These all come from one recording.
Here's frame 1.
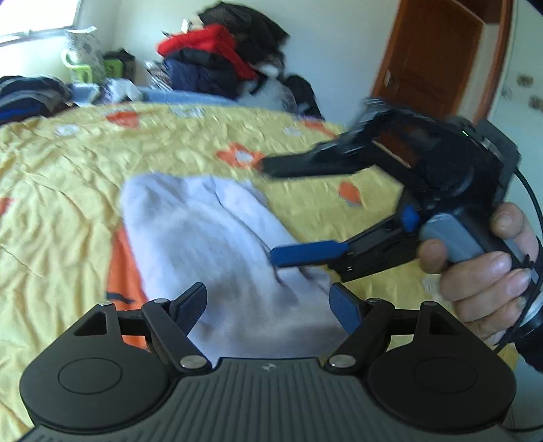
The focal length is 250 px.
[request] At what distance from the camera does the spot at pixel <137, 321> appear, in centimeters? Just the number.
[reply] 8.4
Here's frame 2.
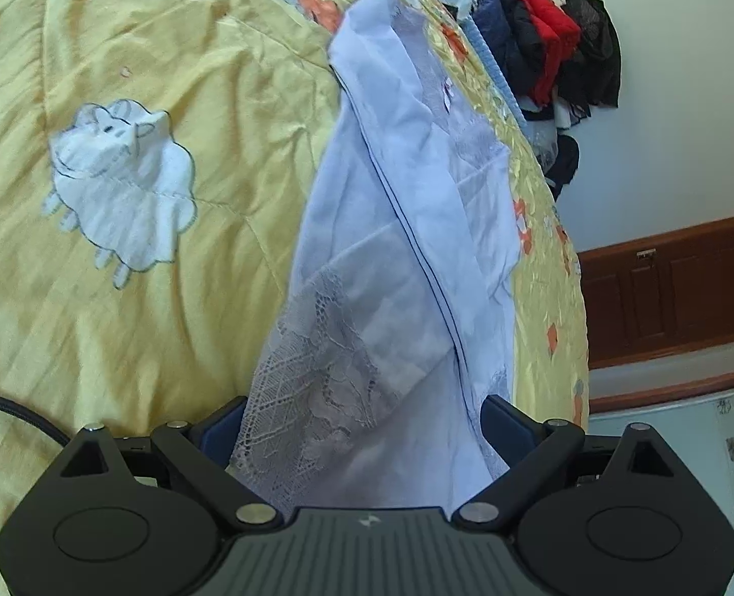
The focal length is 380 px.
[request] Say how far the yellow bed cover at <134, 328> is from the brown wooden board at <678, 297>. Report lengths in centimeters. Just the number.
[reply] 274.4
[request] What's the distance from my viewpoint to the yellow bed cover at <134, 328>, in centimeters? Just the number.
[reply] 11.1
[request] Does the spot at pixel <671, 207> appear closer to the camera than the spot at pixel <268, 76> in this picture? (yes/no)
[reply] no
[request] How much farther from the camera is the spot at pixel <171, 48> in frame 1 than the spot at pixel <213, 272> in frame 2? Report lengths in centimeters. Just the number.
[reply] 117.0
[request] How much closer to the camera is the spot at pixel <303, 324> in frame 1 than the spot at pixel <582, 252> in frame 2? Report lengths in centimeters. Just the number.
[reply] 198.5
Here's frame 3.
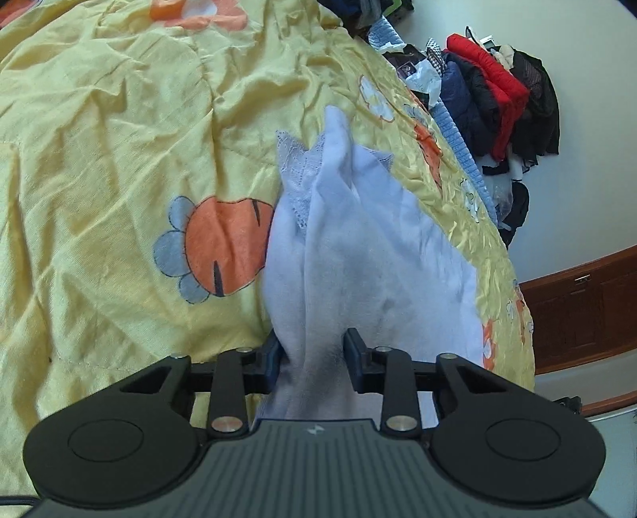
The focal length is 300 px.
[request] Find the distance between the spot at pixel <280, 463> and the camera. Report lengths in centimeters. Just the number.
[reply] 4.8
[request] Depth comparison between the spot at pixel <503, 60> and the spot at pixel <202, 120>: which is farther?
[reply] spot at pixel <503, 60>
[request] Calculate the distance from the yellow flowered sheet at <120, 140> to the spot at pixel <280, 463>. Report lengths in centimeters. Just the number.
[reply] 14.4
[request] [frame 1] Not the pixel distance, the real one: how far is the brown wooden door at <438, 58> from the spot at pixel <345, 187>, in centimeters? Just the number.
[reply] 221.6
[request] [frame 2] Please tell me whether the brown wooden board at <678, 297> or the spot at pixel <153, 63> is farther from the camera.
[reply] brown wooden board at <678, 297>
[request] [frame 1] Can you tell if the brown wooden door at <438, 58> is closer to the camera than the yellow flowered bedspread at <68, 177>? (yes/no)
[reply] no
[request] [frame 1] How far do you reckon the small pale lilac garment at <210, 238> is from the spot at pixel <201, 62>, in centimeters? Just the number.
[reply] 145.4
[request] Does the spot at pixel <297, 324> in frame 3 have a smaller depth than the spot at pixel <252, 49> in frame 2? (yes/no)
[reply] yes
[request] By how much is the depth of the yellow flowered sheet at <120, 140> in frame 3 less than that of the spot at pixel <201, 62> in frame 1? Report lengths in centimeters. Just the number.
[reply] 113.5
